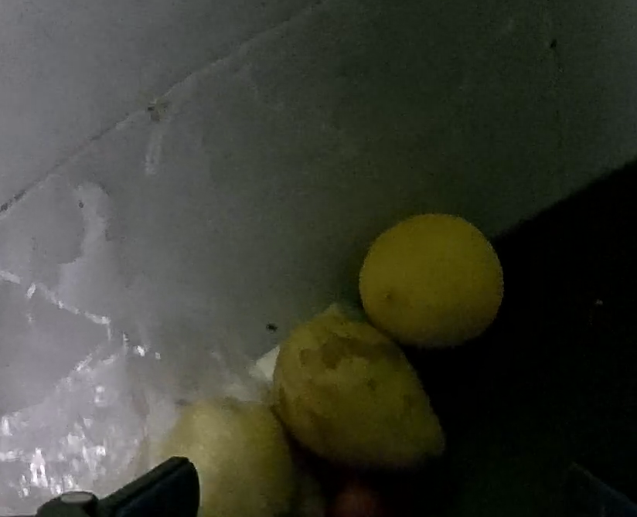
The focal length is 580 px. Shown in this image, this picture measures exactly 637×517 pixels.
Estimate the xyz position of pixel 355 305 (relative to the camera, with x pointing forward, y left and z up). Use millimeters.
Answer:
(268, -17, -22)

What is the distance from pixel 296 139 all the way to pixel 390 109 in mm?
38

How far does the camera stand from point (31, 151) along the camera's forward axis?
0.174 metres

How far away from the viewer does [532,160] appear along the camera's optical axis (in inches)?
9.92

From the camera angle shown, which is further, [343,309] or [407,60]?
[343,309]

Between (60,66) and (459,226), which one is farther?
(459,226)

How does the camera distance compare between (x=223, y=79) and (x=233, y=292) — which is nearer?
(x=223, y=79)

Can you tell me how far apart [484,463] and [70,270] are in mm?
169

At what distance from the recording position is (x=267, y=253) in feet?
0.770

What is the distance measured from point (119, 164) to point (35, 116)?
0.116 ft

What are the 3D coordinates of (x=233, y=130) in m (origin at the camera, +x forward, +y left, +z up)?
(0.198, 0.030, 0.045)

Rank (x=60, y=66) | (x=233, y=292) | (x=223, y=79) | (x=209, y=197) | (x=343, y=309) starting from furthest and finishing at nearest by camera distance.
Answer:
(x=343, y=309), (x=233, y=292), (x=209, y=197), (x=223, y=79), (x=60, y=66)

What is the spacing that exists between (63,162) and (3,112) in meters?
0.028

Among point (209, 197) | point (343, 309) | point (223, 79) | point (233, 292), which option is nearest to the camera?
point (223, 79)

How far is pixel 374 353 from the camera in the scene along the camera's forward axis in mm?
199

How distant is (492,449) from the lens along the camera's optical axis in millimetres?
198

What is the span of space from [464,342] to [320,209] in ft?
0.264

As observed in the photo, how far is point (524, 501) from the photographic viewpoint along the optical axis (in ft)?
0.592

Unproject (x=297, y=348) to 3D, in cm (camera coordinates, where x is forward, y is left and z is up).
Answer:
(20.4, 0.8, -3.2)

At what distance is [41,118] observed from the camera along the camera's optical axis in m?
0.170

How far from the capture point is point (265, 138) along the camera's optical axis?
0.205m

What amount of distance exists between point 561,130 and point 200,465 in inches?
8.24

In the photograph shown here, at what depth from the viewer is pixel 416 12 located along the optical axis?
0.633 feet
